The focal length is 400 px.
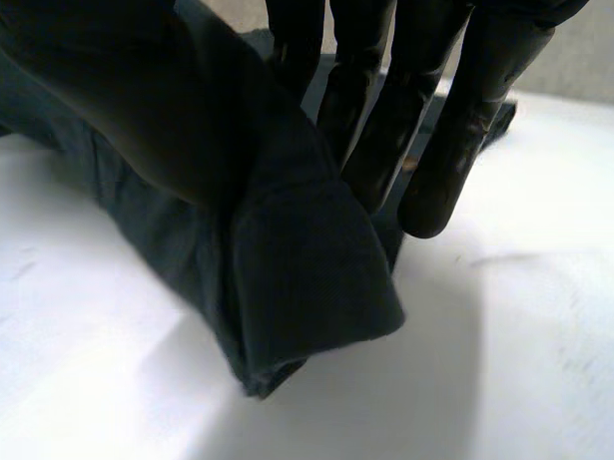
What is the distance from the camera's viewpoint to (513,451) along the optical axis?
0.366ft

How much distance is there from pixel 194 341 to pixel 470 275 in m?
0.122

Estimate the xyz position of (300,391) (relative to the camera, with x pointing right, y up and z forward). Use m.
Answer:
(-0.002, -0.050, 0.122)

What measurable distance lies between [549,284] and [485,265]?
0.028m

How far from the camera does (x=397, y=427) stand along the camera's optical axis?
0.377 ft

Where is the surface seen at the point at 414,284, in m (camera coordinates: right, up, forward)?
(0.046, -0.024, 0.170)

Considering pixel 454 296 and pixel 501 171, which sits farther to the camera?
pixel 501 171

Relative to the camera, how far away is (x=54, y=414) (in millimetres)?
110

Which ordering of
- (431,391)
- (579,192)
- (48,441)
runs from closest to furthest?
1. (48,441)
2. (431,391)
3. (579,192)

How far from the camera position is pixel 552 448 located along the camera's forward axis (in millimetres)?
113

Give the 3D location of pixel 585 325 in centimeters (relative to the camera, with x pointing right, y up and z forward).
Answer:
(11.1, -3.8, 15.7)

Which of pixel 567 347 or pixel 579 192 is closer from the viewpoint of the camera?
pixel 567 347

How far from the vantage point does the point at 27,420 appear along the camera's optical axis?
0.351ft

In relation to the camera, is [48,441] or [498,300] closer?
[48,441]

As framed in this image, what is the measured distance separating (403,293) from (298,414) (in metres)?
0.070

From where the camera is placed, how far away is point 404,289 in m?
0.167

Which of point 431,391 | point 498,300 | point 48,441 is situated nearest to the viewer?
point 48,441

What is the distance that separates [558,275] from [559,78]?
0.512m

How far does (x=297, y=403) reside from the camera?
4.66 inches

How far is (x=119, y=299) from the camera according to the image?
0.487ft

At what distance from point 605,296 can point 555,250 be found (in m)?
0.034

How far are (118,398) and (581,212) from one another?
266mm

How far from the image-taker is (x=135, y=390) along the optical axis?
118 mm
